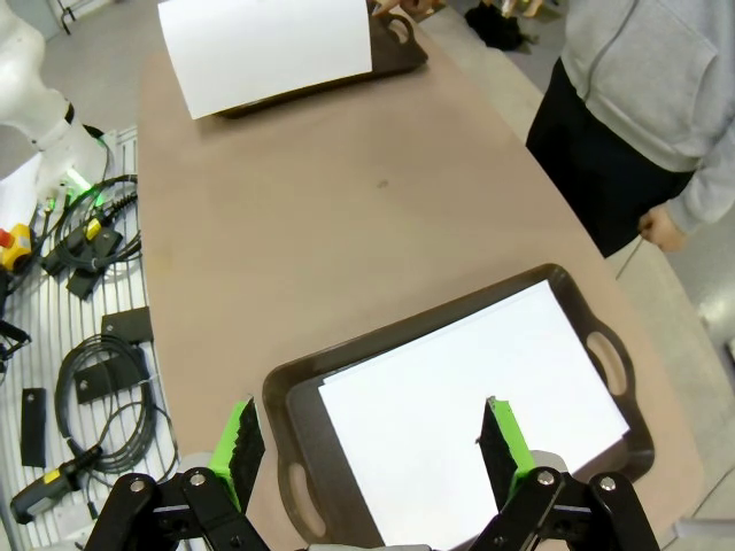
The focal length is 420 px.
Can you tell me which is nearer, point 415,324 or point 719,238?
point 415,324

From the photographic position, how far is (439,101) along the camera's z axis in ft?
2.112

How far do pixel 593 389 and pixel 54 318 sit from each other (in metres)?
0.916

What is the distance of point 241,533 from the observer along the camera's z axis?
0.077 metres

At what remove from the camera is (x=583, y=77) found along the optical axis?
55.7 centimetres

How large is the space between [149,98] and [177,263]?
421 mm

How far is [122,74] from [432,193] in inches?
108.15

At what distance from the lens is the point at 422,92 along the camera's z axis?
0.654 m

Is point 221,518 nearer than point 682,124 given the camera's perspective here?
Yes

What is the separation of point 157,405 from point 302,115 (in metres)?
0.529

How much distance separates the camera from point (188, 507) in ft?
0.287

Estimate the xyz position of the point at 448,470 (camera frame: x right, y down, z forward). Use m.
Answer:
(0.084, 0.194, 0.409)

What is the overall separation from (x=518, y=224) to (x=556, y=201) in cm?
8.1

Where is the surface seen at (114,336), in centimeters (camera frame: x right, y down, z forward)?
(-44.3, 8.4, 62.1)

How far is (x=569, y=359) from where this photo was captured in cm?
45.3

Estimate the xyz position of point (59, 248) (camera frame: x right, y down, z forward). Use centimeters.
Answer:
(-62.7, -8.0, 66.8)

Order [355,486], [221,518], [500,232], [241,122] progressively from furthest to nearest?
[241,122]
[500,232]
[355,486]
[221,518]

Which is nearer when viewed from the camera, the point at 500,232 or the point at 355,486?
the point at 355,486

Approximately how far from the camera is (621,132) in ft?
1.826

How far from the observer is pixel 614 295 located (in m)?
0.493

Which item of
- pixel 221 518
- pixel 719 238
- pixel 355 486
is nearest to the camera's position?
pixel 221 518

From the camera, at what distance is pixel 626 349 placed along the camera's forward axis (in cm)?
43.3

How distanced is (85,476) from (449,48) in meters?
2.517
